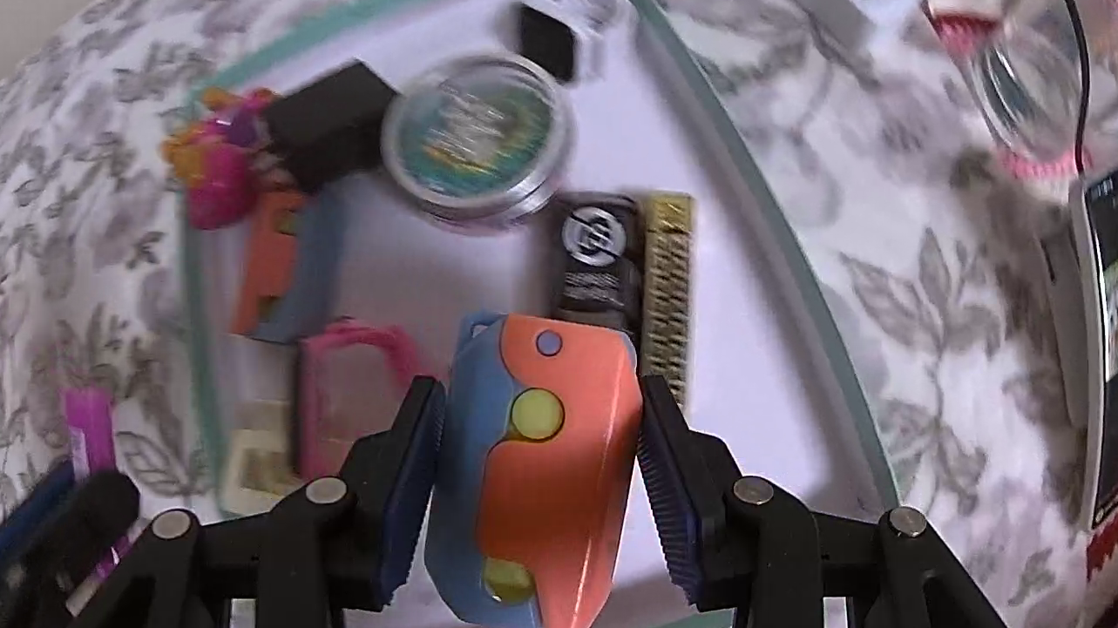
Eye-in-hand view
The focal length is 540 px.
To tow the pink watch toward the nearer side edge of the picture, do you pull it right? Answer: No
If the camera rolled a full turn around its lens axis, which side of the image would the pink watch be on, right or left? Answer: Left
